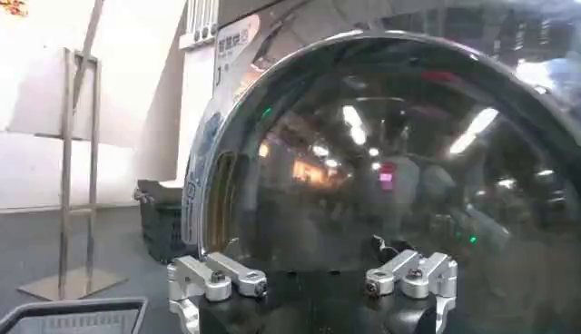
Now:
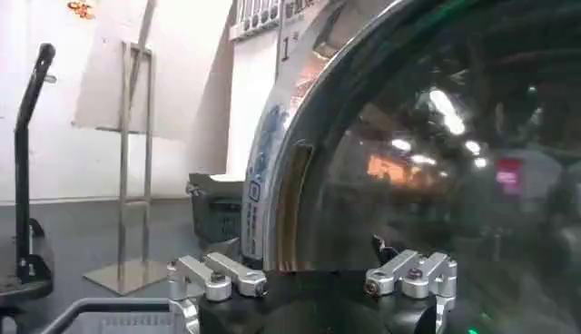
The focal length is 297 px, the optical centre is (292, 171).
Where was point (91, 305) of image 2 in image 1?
[34, 310]
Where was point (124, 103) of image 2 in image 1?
[68, 110]
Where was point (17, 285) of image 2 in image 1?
out of view
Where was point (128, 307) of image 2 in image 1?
[73, 308]
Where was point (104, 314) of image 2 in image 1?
[48, 317]
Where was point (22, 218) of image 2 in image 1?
out of view
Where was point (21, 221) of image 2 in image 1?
out of view
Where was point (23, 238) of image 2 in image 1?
out of view
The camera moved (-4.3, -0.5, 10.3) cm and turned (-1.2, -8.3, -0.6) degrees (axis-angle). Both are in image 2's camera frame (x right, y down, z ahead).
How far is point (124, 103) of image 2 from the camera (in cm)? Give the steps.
In image 1: (68, 110)
Lens distortion: small
Without the rotation = (68, 110) rotated by (1.2, 8.3, 0.6) degrees = (129, 107)
Shift in x = 129 − 124 = 5 px, too small to triangulate
Depth by eye ≈ 122.7 cm
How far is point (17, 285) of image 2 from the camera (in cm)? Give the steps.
In image 1: out of view, so can't triangulate
Depth by eye ≈ 78.5 cm
